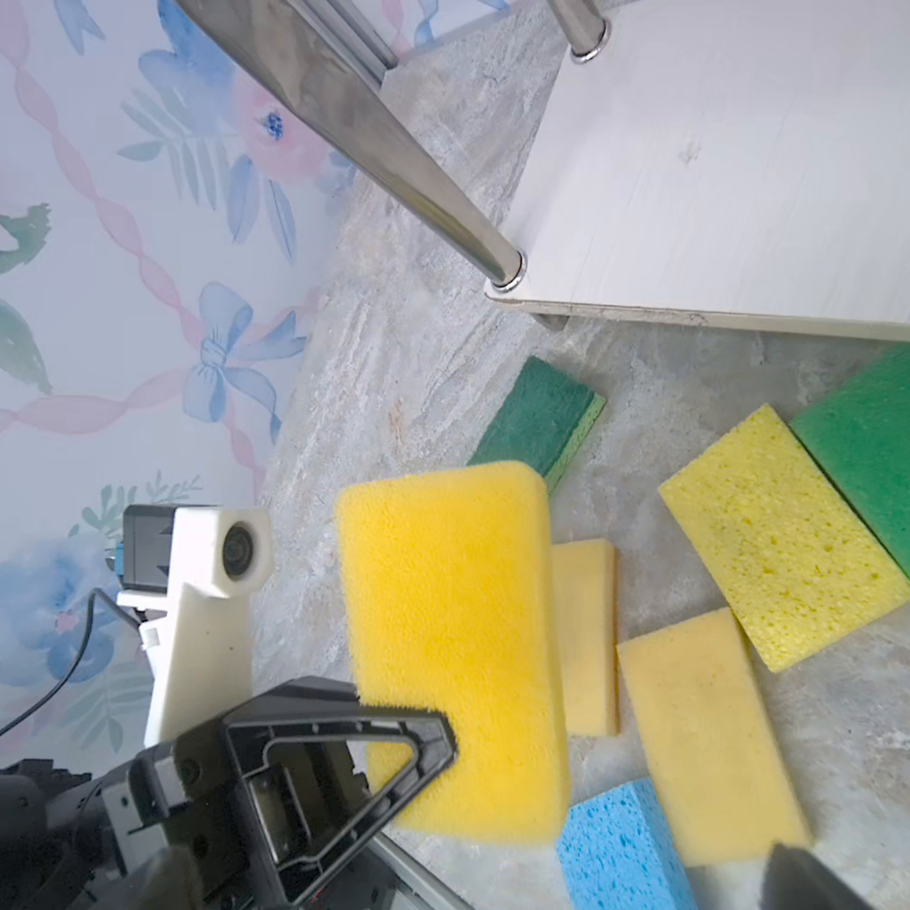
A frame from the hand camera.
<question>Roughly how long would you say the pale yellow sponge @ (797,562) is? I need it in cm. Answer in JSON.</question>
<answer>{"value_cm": 12.0}</answer>
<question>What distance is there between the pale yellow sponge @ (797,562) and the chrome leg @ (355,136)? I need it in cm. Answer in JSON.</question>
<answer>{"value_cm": 31.3}</answer>
